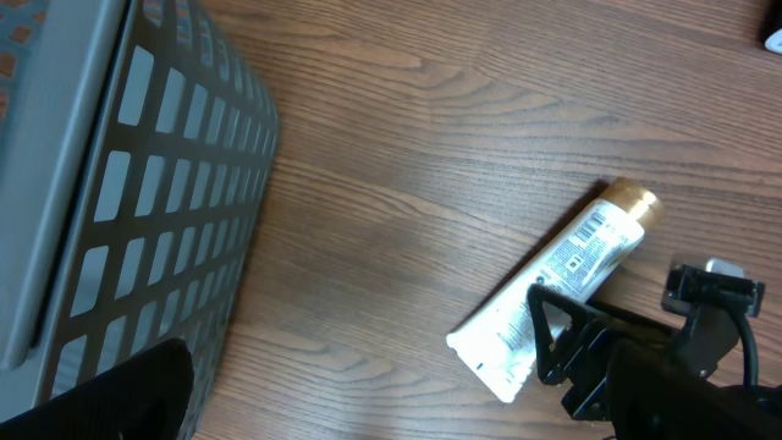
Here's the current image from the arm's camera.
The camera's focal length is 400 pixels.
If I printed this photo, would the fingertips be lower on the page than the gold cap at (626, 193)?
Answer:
yes
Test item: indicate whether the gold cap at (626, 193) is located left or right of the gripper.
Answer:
right
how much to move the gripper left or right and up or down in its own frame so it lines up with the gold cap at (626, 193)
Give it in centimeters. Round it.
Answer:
20 right, 5 down
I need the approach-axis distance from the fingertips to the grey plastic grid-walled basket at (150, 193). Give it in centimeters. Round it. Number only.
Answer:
8
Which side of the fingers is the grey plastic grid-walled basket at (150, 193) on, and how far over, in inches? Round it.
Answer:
4 left
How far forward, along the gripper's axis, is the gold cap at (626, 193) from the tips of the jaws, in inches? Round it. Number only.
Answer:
9
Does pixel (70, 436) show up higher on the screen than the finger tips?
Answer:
no
